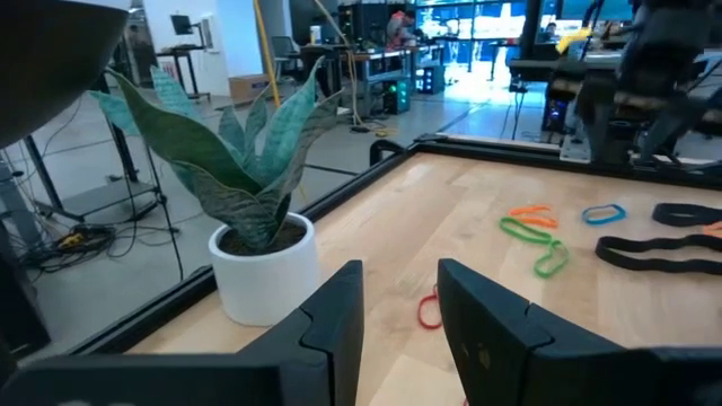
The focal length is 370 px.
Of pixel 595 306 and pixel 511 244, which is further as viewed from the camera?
pixel 511 244

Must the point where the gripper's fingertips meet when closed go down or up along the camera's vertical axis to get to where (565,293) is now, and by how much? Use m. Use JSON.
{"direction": "down", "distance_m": 0.067}

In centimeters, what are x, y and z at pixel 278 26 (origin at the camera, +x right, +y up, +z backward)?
(-112.9, 236.9, -477.6)

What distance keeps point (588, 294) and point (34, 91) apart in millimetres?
424

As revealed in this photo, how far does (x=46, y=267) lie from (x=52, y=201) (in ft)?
2.107

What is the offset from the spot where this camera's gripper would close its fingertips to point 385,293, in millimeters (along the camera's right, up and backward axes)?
(11, -69, -260)

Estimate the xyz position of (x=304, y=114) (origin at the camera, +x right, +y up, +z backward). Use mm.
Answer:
(-54, 83, -330)

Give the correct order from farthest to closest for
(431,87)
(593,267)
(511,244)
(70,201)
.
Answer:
1. (431,87)
2. (70,201)
3. (511,244)
4. (593,267)

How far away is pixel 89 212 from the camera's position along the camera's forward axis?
7.723 feet

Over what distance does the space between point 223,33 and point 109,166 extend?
2526 mm

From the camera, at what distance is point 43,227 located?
88.32 inches

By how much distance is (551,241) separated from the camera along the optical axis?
44.7cm

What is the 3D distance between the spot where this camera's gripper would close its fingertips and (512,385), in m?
0.050

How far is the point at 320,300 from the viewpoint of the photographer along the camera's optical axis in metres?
0.078

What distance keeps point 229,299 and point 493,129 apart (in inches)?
139.85

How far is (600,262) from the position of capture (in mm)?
406

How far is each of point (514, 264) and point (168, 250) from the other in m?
2.122

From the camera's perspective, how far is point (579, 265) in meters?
0.401

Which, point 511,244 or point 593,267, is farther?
point 511,244

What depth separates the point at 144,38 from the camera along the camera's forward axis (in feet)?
13.885

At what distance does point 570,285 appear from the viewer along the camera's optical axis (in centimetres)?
37.1

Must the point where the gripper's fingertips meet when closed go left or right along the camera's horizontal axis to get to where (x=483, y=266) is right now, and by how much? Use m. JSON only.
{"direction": "right", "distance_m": 0.123}

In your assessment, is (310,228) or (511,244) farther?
(511,244)

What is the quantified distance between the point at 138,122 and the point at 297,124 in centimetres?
13.1

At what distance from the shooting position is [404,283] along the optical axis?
0.384 m

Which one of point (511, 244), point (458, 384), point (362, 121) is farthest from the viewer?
point (362, 121)

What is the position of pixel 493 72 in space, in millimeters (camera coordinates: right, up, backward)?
(1668, 1725, -4682)
